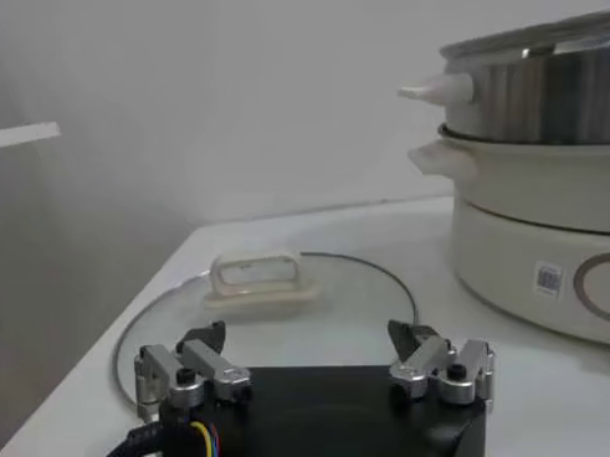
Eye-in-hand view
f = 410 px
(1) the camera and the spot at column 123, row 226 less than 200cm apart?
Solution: yep
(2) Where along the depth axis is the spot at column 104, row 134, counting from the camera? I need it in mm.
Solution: Depth: 675mm.
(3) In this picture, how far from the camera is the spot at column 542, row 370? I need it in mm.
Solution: The camera is 283mm from the spot at column 542, row 370.
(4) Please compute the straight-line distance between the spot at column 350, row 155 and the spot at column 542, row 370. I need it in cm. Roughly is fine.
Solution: They're about 46cm apart.
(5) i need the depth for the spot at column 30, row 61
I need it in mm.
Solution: It's 637mm away.
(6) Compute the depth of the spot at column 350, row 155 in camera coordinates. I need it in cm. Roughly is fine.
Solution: About 68cm from the camera.
